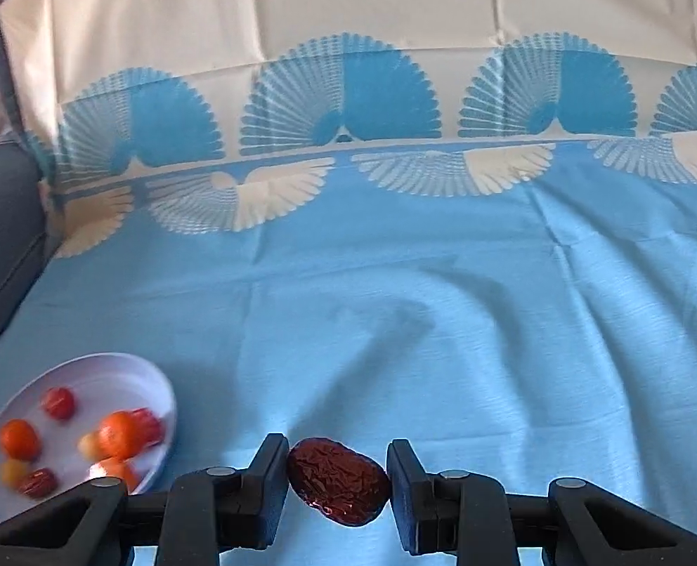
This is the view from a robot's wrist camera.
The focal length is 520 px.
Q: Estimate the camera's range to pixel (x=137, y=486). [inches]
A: 13.0
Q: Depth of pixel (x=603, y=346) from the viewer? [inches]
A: 15.1
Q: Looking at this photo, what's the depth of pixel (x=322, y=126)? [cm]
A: 68.3
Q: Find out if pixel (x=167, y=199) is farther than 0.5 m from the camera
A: yes
